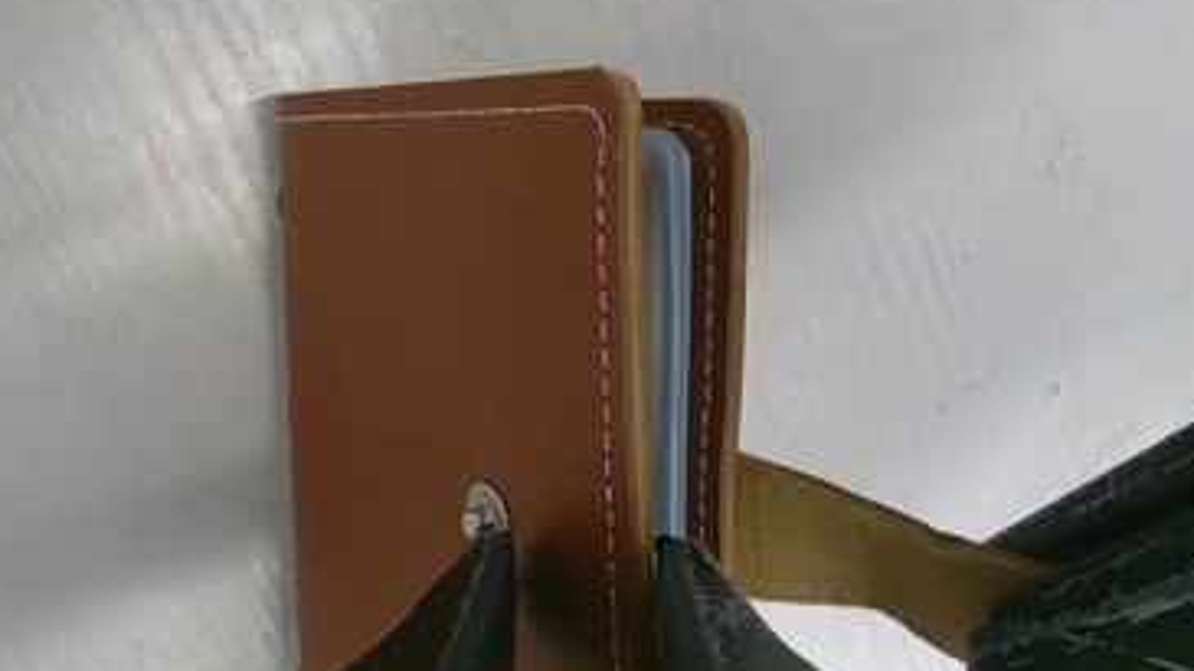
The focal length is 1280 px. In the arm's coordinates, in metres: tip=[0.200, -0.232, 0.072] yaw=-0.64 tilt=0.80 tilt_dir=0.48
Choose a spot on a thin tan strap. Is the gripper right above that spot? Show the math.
Thin tan strap: pixel (809, 541)
Where the gripper would land: (597, 558)
Gap right in the image ≈ 0.026 m
Gap up in the image ≈ 0.001 m
Image right, in the arm's axes = (cos(yaw), sin(yaw)) = (cos(-0.64), sin(-0.64)) = (0.802, -0.597)
Image up, in the arm's axes = (-sin(yaw), cos(yaw)) = (0.597, 0.802)
Move = gap right × image right + gap up × image up = 0.026 × (0.802, -0.597) + 0.001 × (0.597, 0.802) = (0.021, -0.015) m
Goal = tip + move = (0.200, -0.232) + (0.021, -0.015) = (0.221, -0.247) m
Length of the move = √(0.021² + (-0.015)²) = 0.026 m
Lined up (within 0.02 m)? 0.026 ≥ 0.02, so no
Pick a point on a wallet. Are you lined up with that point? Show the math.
Wallet: pixel (511, 250)
Where the gripper would land: (597, 558)
Gap right in the image ≈ -0.009 m
Gap up in the image ≈ 0.036 m
Image right, in the arm's axes = (cos(yaw), sin(yaw)) = (cos(-0.64), sin(-0.64)) = (0.802, -0.597)
Image up, in the arm's axes = (-sin(yaw), cos(yaw)) = (0.597, 0.802)
Move = gap right × image right + gap up × image up = -0.009 × (0.802, -0.597) + 0.036 × (0.597, 0.802) = (0.014, 0.034) m
Goal = tip + move = (0.200, -0.232) + (0.014, 0.034) = (0.214, -0.198) m
Length of the move = √(0.014² + 0.034²) = 0.037 m
Lined up (within 0.02 m)? 0.037 ≥ 0.02, so no
